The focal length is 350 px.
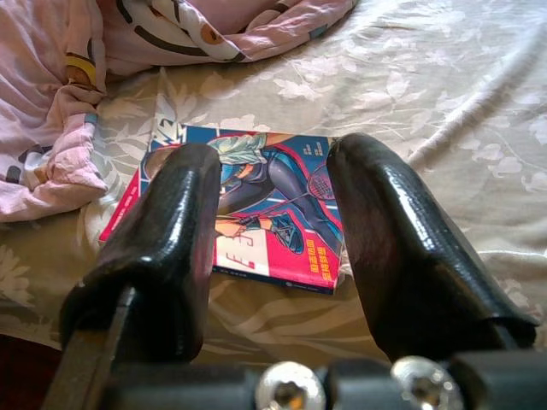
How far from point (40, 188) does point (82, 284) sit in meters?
0.32

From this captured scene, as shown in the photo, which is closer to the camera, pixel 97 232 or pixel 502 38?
pixel 97 232

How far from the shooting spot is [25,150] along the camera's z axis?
35.3 cm

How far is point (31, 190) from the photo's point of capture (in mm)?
329

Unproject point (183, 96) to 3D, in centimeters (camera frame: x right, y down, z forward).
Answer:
(-10.8, -12.9, 41.4)

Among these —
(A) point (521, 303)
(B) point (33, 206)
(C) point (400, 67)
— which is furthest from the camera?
(C) point (400, 67)

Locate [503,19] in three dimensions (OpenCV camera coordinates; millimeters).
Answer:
(303, -240, 445)

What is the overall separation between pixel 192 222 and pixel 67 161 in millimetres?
323

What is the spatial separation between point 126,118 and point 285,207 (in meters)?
0.23

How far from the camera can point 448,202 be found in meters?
0.30

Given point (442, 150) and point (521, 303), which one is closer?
point (521, 303)

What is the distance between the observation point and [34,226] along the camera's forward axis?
32.5 centimetres

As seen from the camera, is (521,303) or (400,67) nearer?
(521,303)

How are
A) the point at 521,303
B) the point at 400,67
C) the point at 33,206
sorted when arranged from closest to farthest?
the point at 521,303 < the point at 33,206 < the point at 400,67

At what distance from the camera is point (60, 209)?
0.32m

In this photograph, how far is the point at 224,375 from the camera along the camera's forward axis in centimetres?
5.2

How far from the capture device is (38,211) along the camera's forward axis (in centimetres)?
31.4

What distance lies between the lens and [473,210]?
291mm

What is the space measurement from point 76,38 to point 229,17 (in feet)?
0.59

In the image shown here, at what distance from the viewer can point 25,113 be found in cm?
37.3

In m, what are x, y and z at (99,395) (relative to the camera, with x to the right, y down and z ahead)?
(-0.025, 0.028, 0.050)

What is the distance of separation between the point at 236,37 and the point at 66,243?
304mm

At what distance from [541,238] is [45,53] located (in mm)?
528
